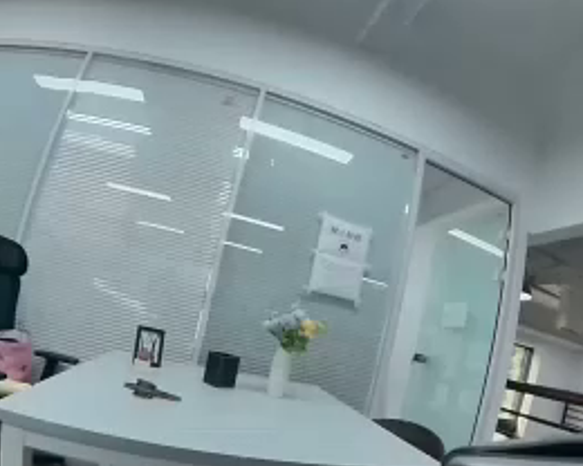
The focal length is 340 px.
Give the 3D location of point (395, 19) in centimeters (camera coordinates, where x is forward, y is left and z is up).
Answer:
(237.4, -74.5, 160.3)

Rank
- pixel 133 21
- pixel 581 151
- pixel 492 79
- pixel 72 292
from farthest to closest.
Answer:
pixel 492 79, pixel 581 151, pixel 133 21, pixel 72 292

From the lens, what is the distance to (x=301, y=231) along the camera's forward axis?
1959mm

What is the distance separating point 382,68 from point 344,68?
11.99 inches

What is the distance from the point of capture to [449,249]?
2305 millimetres

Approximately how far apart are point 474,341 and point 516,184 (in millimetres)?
1333

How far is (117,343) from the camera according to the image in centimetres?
156.4

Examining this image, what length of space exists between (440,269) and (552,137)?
164.1cm

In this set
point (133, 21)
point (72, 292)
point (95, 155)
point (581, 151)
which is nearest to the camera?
point (72, 292)

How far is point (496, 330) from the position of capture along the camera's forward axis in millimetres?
2220

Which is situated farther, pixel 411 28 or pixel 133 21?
pixel 411 28

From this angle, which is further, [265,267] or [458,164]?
[458,164]

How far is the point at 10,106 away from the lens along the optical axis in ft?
5.571

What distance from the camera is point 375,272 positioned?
2.024 meters

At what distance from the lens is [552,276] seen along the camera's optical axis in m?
3.324

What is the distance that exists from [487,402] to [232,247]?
2.093 metres

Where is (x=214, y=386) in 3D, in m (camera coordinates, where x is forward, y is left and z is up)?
(1.084, 0.276, -0.531)

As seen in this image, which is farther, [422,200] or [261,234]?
[422,200]

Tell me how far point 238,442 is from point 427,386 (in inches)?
74.01

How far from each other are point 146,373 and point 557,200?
115.70 inches

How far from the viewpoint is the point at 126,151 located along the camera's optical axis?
1812 mm

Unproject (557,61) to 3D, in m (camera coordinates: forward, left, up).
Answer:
(2.182, -1.965, 1.408)

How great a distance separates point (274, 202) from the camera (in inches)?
77.06
